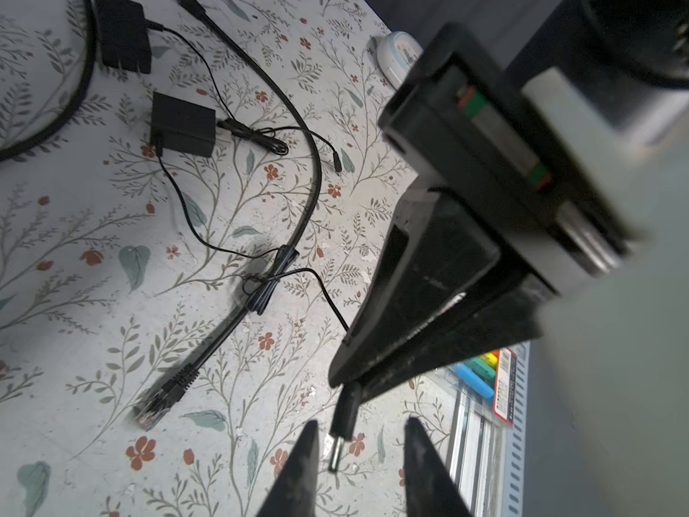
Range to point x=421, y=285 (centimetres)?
about 9.2 cm
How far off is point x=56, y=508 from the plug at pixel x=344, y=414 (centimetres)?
about 20.1 cm
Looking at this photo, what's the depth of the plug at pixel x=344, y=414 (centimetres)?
about 10.6 cm
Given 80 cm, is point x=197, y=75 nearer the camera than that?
yep
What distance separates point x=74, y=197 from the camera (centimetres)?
about 23.8 cm
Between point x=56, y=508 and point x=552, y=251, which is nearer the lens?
point x=552, y=251
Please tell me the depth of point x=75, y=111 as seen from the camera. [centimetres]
about 25.5 cm
